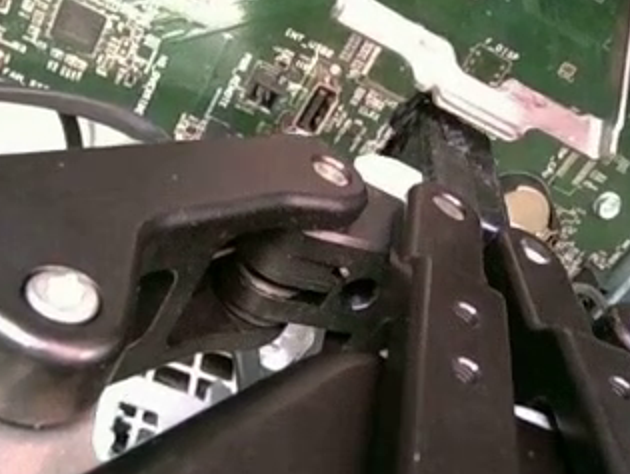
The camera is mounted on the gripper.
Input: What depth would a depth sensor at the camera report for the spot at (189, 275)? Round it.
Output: 10 cm
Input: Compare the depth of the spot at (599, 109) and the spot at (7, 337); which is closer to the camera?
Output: the spot at (7, 337)
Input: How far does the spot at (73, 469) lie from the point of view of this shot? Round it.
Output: 7 cm
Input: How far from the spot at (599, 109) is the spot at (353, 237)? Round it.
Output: 12 cm
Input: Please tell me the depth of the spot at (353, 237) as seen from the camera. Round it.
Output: 12 cm
